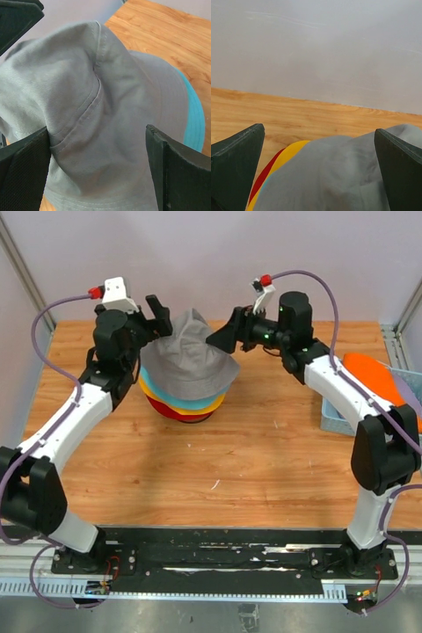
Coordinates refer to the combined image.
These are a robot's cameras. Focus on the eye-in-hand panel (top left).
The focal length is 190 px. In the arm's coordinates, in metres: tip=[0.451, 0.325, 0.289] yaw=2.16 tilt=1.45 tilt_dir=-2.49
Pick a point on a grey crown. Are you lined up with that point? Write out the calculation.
Grey crown: pixel (99, 88)
Spot straight below the gripper: (100, 129)
Error right in the picture ≈ 0.008 m
Error up in the picture ≈ 0.027 m
Picture right, in the arm's axes = (cos(yaw), sin(yaw)) = (cos(2.16), sin(2.16)) = (-0.556, 0.831)
Picture up, in the arm's axes = (-sin(yaw), cos(yaw)) = (-0.831, -0.556)
Move = error right · picture right + error up · picture up = 0.008 · (-0.556, 0.831) + 0.027 · (-0.831, -0.556) = (-0.027, -0.008) m
Goal = tip + move = (0.451, 0.325) + (-0.027, -0.008) = (0.424, 0.317) m
Distance to move = √((-0.027)² + (-0.008)²) = 0.028 m
Lined up (within 0.02 m)? 0.028 ≥ 0.02, so no
